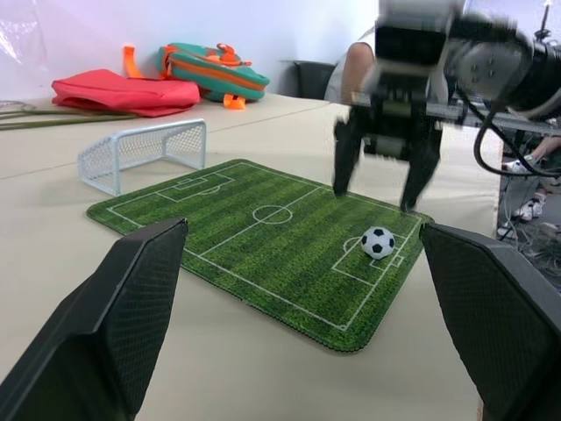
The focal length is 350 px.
**Question:** Find the soccer ball in the image. Is the goal to the right or left of it?
**Answer:** left

**Question:** Using the soccer ball as the origin, is the goal up or down along the image's vertical axis?
**Answer:** up

**Question:** Which is it for the goal to reach the soccer ball: farther from the camera, or closer to it?
**Answer:** closer

